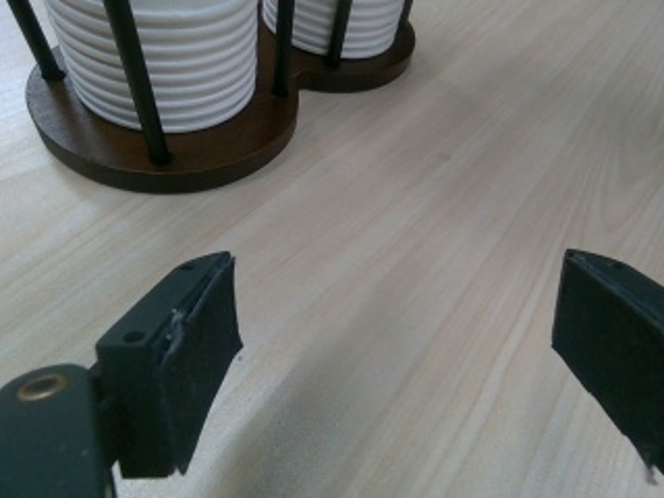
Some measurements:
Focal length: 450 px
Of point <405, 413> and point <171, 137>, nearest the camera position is point <405, 413>.
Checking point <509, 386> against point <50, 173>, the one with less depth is point <509, 386>.
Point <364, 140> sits 8.2 in from the camera.
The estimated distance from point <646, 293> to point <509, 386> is 3.2 in.
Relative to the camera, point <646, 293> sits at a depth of 2.9 in.
